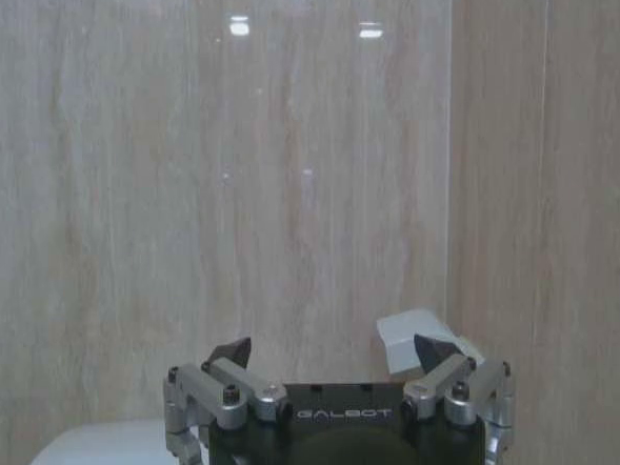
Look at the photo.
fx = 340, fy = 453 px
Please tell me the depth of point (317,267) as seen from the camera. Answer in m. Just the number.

0.63

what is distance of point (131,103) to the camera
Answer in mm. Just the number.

612

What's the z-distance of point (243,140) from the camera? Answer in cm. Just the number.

62

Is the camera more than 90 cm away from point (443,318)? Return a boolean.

False

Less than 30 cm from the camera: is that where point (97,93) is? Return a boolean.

False

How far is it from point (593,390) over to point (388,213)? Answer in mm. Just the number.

369

